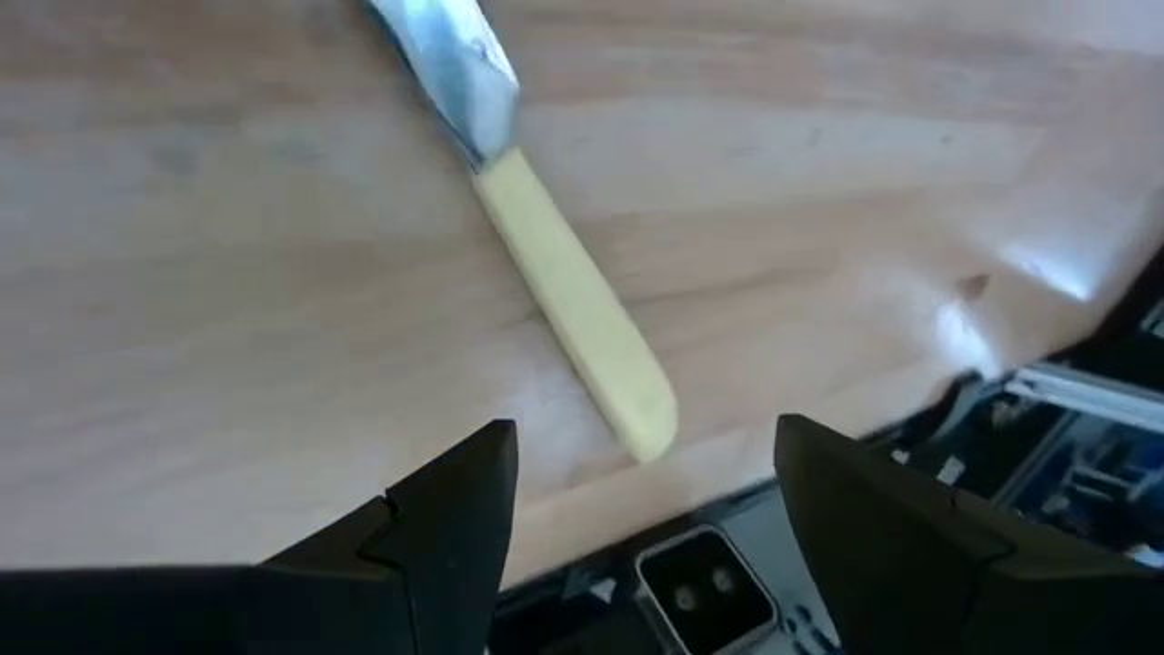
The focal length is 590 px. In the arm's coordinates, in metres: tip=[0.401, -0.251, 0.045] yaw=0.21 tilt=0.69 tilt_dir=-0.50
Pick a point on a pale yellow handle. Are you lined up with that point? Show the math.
Pale yellow handle: at (601, 337)
Where the gripper would land, going straight down: (548, 326)
Error right in the image ≈ 0.012 m
Error up in the image ≈ -0.006 m
Image right, in the arm's axes = (cos(yaw), sin(yaw)) = (cos(0.21), sin(0.21)) = (0.978, 0.208)
Image up, in the arm's axes = (-sin(yaw), cos(yaw)) = (-0.208, 0.978)
Move = error right · image right + error up · image up = 0.012 · (0.978, 0.208) + (-0.006) · (-0.208, 0.978) = (0.013, -0.003) m
Goal = tip + move = (0.401, -0.251) + (0.013, -0.003) = (0.414, -0.254) m
Distance to move = √(0.013² + (-0.003)²) = 0.013 m
Lined up (within 0.02 m)? 0.013 < 0.02, so yes
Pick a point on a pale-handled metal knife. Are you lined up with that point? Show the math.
Pale-handled metal knife: at (442, 33)
Where the gripper would land, going straight down: (548, 326)
Error right in the image ≈ -0.010 m
Error up in the image ≈ 0.062 m
Image right, in the arm's axes = (cos(yaw), sin(yaw)) = (cos(0.21), sin(0.21)) = (0.978, 0.208)
Image up, in the arm's axes = (-sin(yaw), cos(yaw)) = (-0.208, 0.978)
Move = error right · image right + error up · image up = -0.010 · (0.978, 0.208) + 0.062 · (-0.208, 0.978) = (-0.023, 0.059) m
Goal = tip + move = (0.401, -0.251) + (-0.023, 0.059) = (0.378, -0.192) m
Distance to move = √((-0.023)² + 0.059²) = 0.063 m
Lined up (within 0.02 m)? 0.063 ≥ 0.02, so no
